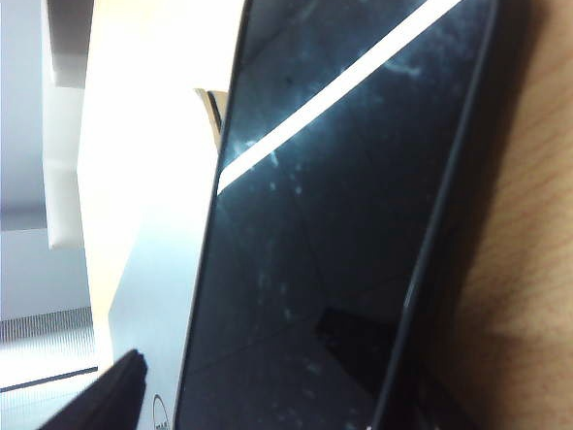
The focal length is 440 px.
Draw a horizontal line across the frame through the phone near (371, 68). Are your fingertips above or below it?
below
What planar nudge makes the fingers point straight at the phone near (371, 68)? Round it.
right 2 centimetres, up 6 centimetres
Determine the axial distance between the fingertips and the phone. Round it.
3 centimetres
